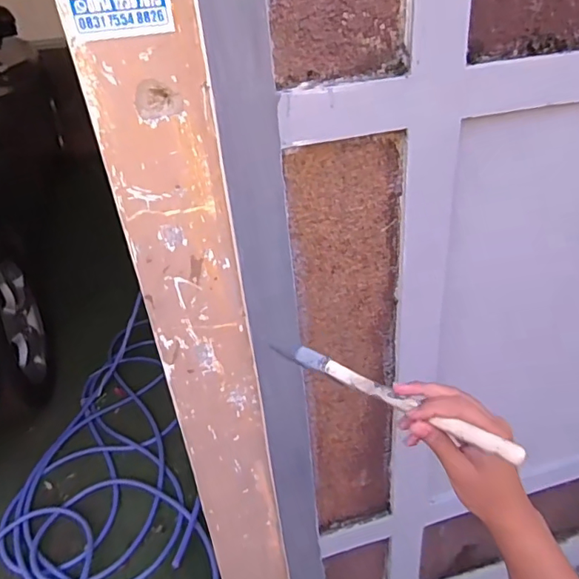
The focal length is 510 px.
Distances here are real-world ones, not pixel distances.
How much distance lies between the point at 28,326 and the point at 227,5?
172.8cm

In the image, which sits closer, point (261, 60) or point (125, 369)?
point (261, 60)

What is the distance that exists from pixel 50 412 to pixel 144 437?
0.40 meters

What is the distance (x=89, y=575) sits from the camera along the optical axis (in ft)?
4.65

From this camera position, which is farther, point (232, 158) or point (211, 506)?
point (211, 506)

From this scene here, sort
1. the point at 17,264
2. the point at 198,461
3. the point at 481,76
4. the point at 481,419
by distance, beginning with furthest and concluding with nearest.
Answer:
the point at 17,264 > the point at 198,461 > the point at 481,76 > the point at 481,419

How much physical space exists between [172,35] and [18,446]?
158.1 cm

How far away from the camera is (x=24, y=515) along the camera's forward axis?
1.58m

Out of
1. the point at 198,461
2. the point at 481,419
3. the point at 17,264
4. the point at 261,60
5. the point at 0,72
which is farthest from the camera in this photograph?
the point at 0,72

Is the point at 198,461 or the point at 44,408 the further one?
the point at 44,408

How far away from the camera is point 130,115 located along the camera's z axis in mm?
545

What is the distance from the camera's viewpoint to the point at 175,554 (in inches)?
54.93

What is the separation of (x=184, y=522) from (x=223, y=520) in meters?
0.64

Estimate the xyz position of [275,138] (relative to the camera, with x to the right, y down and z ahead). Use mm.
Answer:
(-17, -174, 578)

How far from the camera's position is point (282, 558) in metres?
1.03

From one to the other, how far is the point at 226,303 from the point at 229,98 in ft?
0.89

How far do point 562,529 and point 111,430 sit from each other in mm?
1459

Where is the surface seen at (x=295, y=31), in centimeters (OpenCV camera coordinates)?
(0.7, -27.8, 54.0)

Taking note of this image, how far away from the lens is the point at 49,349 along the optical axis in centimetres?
203.0

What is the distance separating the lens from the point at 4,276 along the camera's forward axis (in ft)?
5.85

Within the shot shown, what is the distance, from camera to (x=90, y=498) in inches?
63.56

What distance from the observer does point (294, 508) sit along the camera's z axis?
0.95 metres

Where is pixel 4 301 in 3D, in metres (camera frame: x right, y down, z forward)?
(-0.975, 0.042, 1.739)
